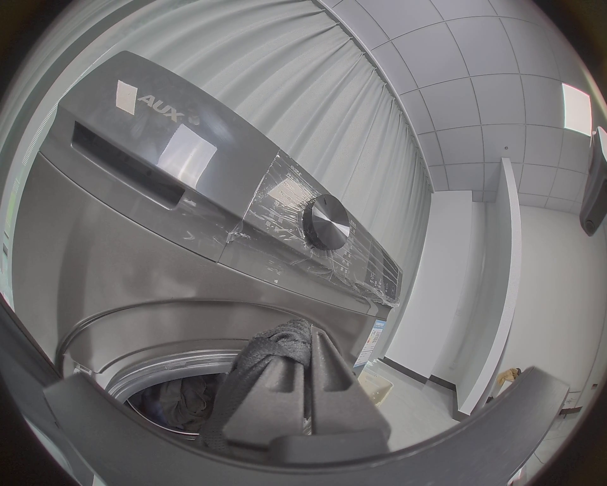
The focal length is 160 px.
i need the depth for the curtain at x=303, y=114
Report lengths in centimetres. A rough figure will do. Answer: It's about 76cm away.
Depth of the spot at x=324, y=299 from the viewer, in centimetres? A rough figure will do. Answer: About 20cm.
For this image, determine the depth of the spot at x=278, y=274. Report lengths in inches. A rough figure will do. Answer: 6in or so.
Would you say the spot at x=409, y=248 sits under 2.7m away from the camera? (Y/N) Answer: Y
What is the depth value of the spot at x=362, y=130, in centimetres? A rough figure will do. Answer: 105cm from the camera.
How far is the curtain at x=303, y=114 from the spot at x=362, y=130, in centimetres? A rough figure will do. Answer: The distance is about 55cm.
